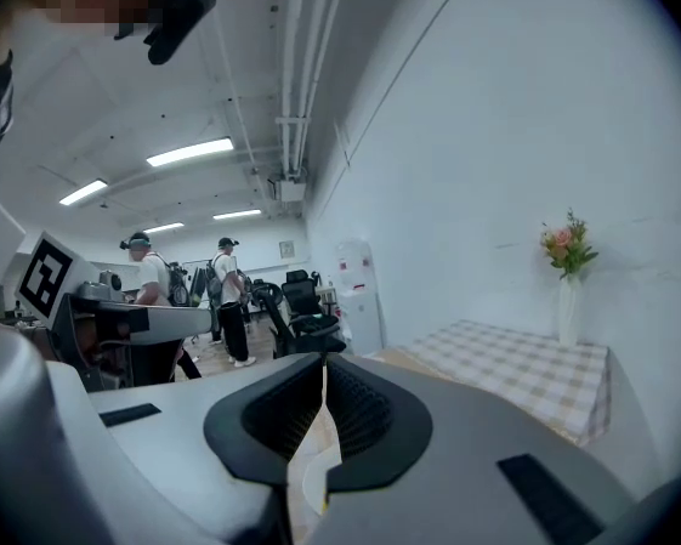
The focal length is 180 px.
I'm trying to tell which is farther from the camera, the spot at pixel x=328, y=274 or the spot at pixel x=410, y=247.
spot at pixel x=328, y=274
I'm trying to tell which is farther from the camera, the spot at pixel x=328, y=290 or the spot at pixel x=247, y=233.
spot at pixel x=247, y=233
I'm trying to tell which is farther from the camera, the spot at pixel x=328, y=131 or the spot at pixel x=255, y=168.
spot at pixel x=255, y=168
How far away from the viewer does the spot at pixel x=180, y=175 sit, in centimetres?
240
